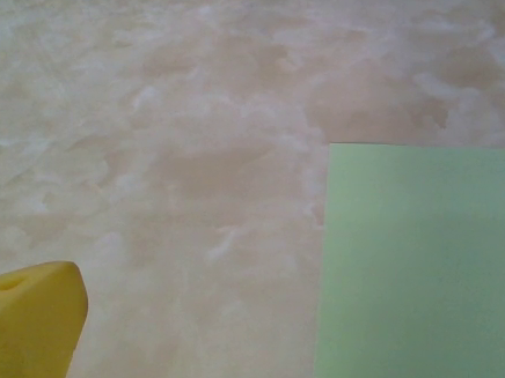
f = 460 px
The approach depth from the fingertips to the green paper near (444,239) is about 74 mm.
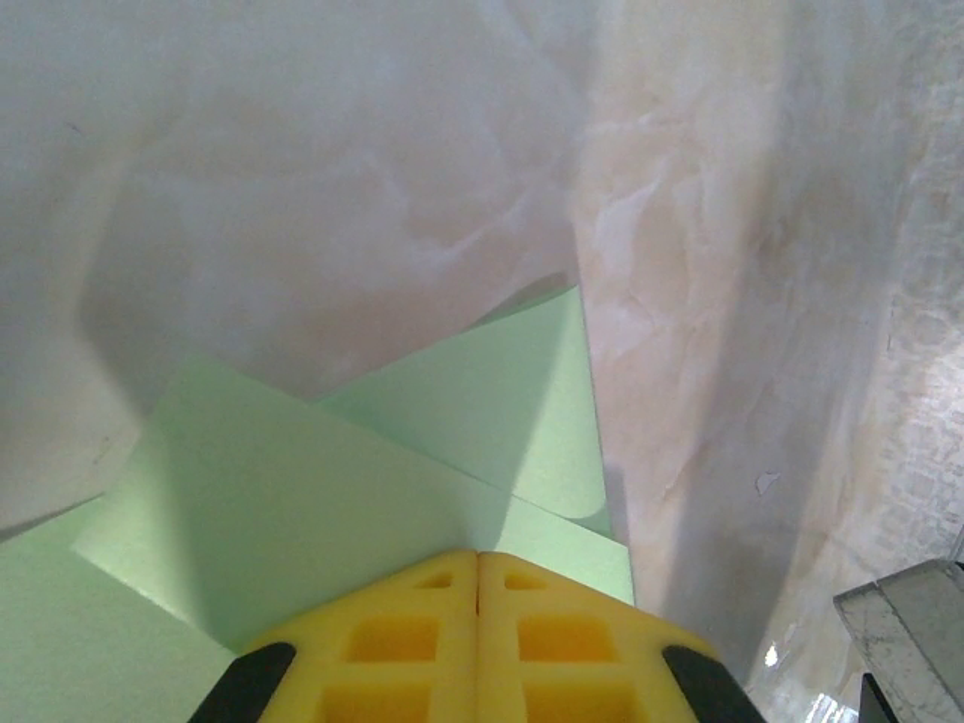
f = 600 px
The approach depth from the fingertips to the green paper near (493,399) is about 13 mm.
